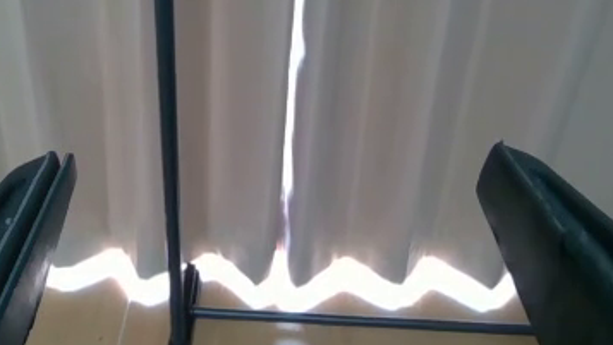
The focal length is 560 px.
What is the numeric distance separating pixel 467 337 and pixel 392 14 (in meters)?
0.576

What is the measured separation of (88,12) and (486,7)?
57.9cm

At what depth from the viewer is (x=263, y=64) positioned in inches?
33.70

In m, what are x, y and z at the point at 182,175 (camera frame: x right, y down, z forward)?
(-0.216, 0.005, 0.958)

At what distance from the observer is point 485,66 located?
884mm

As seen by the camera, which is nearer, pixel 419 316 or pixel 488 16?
pixel 488 16

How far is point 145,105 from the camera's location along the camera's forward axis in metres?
0.869

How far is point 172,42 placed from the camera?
2.132 feet

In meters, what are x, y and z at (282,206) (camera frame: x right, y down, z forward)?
(-0.045, 0.060, 0.993)

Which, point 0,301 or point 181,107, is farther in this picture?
point 181,107

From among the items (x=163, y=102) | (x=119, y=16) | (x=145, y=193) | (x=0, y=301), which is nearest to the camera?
(x=0, y=301)

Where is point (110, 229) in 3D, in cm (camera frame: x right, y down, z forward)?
(-37.9, 10.8, 104.1)

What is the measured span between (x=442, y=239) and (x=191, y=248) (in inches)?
18.40

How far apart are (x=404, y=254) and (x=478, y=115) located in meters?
0.285

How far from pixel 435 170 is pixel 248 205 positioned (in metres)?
0.324

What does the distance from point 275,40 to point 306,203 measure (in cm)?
29.3

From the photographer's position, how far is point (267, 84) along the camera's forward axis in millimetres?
871

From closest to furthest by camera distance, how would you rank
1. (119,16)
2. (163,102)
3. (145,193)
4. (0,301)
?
1. (0,301)
2. (163,102)
3. (119,16)
4. (145,193)

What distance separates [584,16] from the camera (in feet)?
2.703

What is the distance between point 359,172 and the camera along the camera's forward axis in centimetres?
97.2

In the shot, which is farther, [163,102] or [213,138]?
[213,138]

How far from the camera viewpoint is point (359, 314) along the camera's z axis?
1.030 meters

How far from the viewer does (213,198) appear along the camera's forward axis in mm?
1009
